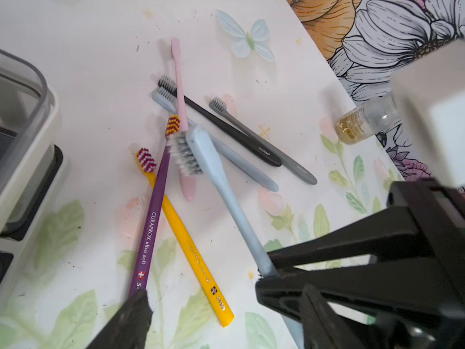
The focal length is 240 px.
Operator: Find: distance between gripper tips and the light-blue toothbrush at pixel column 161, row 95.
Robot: Distance is 23.3 centimetres.
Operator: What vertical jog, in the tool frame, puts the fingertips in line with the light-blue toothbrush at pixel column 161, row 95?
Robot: The up/down offset of the light-blue toothbrush at pixel column 161, row 95 from the tool axis, in the tool frame, is 2.9 centimetres up.
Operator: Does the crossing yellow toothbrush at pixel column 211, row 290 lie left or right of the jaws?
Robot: The crossing yellow toothbrush at pixel column 211, row 290? left.
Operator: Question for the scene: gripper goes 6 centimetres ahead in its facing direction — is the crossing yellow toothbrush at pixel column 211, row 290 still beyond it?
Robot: Yes.
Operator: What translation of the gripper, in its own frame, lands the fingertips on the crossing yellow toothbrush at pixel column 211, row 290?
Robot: Move 1.5 centimetres left, 11.6 centimetres down and 9.4 centimetres forward.
